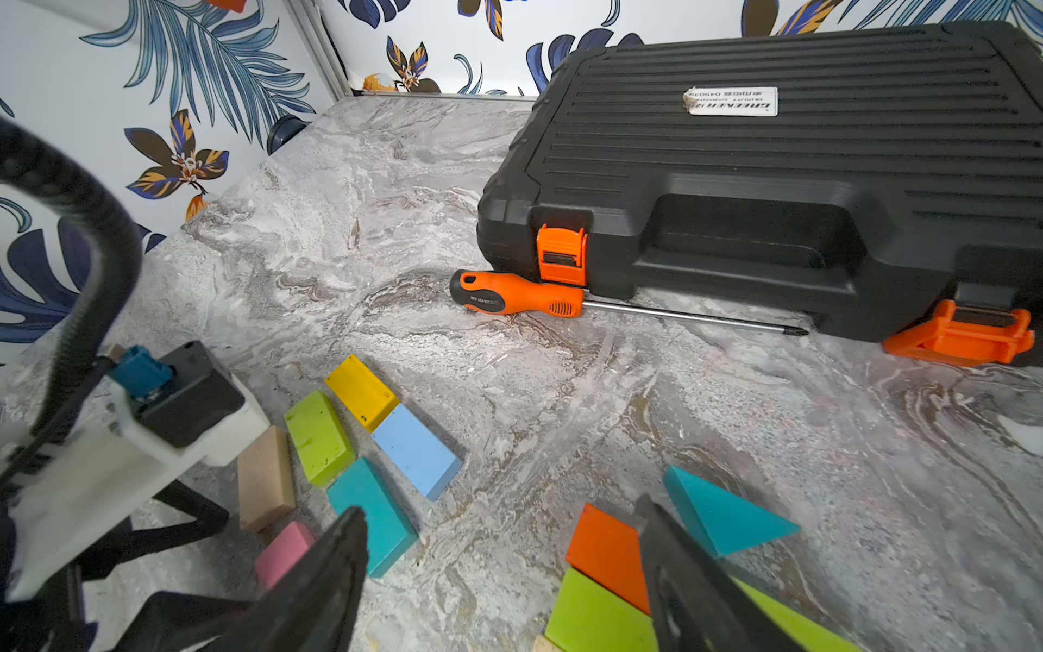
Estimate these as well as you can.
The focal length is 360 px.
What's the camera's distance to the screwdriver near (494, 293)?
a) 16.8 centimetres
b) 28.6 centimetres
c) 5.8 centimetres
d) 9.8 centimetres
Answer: b)
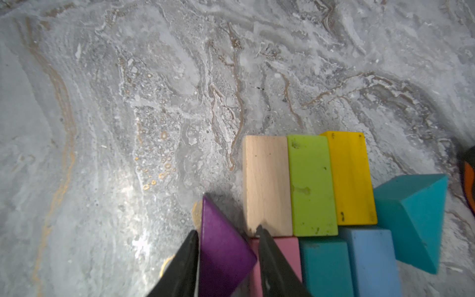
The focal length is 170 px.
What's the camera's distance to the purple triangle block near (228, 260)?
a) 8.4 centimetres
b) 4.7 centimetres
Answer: a)
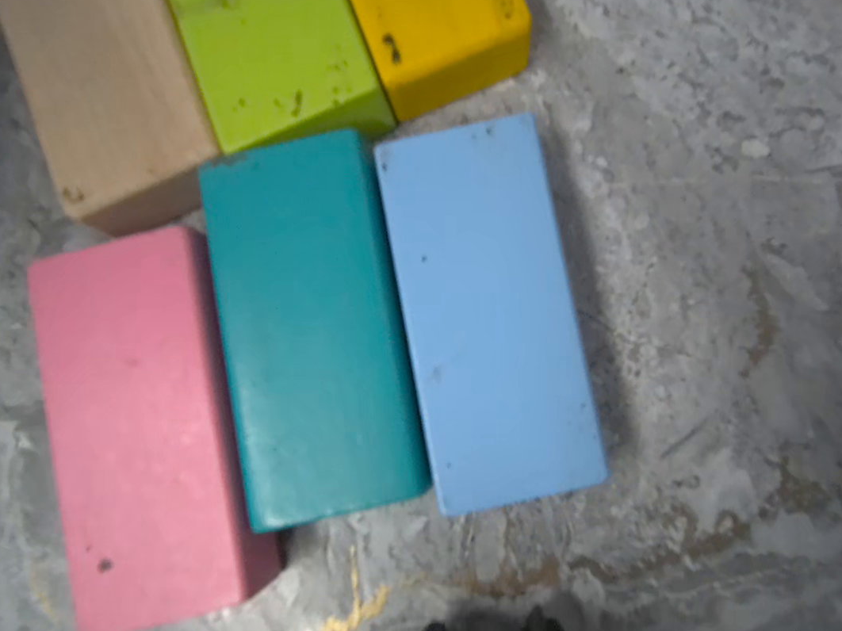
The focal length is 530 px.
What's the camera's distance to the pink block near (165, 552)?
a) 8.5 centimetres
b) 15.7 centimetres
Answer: a)
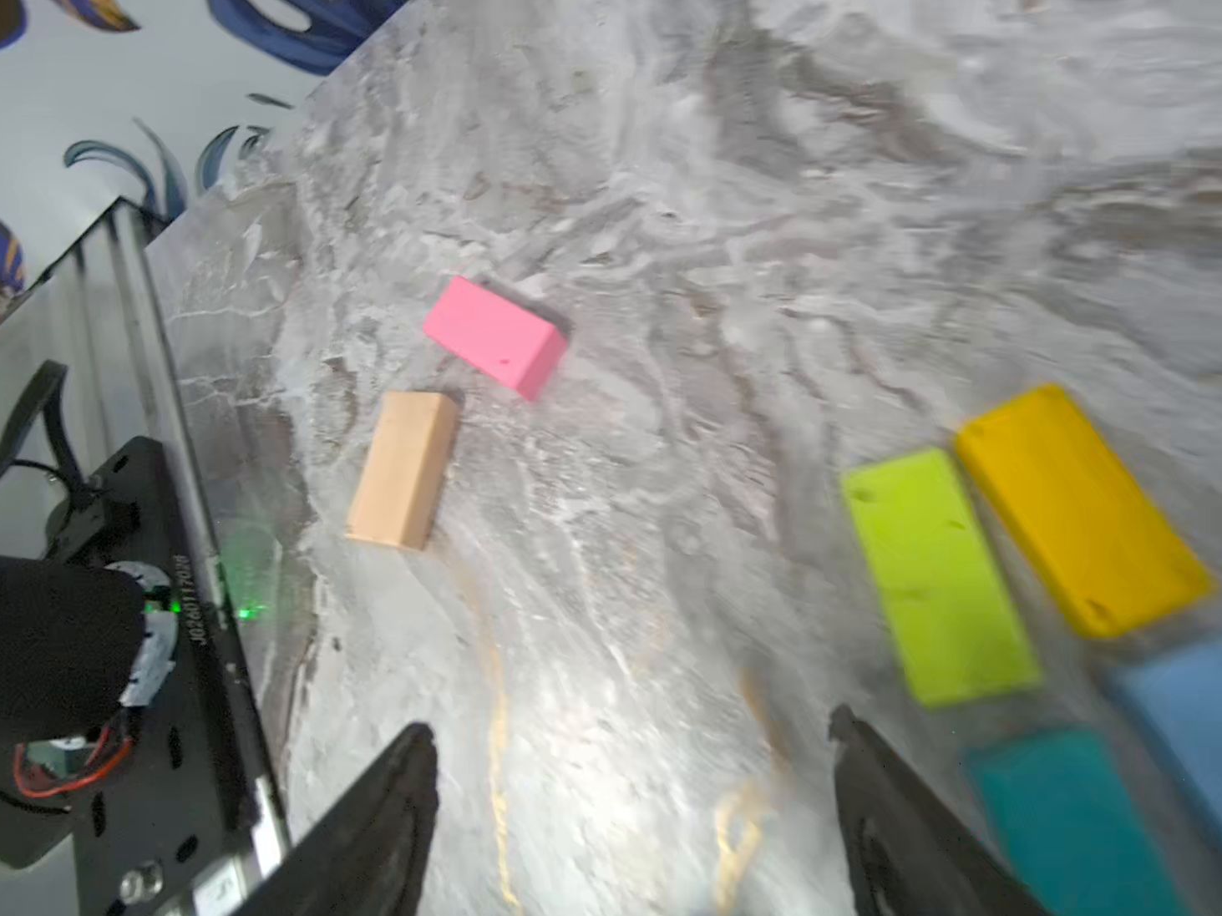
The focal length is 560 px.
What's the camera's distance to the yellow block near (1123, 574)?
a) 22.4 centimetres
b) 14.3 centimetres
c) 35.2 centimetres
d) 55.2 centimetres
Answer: b)
